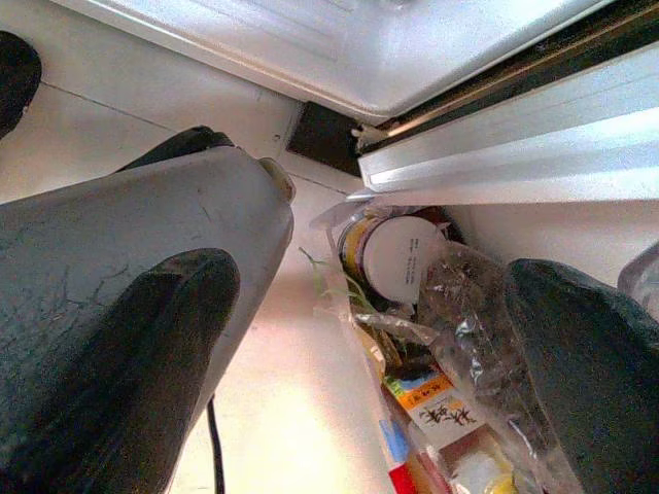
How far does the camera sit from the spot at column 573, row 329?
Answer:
7.6 cm
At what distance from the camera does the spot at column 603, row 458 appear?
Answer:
6.9 cm
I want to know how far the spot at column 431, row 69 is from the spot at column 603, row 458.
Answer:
36.0 cm
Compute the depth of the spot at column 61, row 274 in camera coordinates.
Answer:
8.8 cm
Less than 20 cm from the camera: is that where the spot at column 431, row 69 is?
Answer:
no
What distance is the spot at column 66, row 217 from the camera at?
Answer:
10.2 cm
